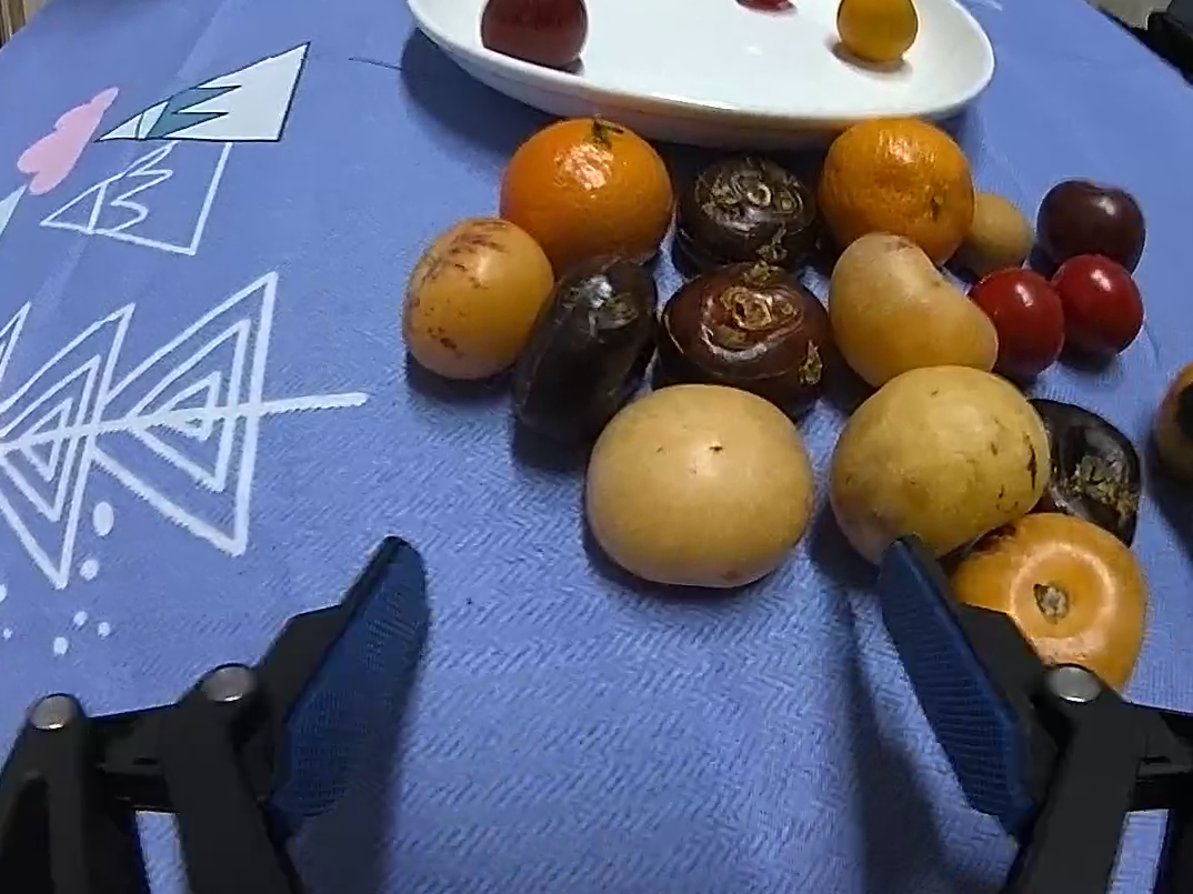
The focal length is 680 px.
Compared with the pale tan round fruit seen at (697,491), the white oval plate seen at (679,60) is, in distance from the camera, farther.
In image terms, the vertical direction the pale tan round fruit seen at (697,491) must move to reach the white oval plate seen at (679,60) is up.
